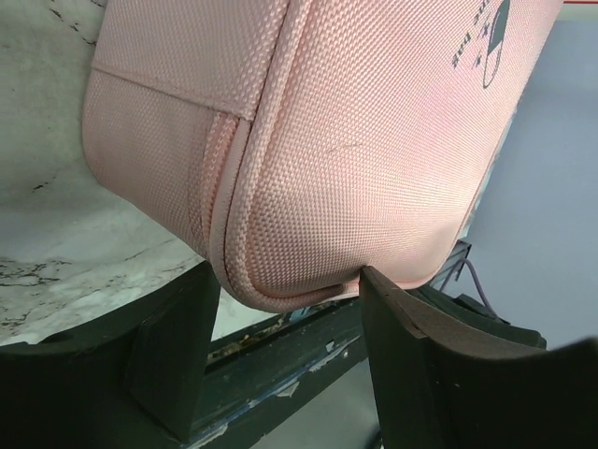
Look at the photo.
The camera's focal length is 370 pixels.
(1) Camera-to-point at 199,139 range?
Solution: About 9.6cm.
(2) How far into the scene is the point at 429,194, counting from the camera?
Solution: About 16.4cm.
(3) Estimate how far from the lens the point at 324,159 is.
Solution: About 10.5cm.
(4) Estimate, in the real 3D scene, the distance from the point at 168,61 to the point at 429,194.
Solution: About 11.8cm.
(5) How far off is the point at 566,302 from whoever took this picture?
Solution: About 71.3cm.
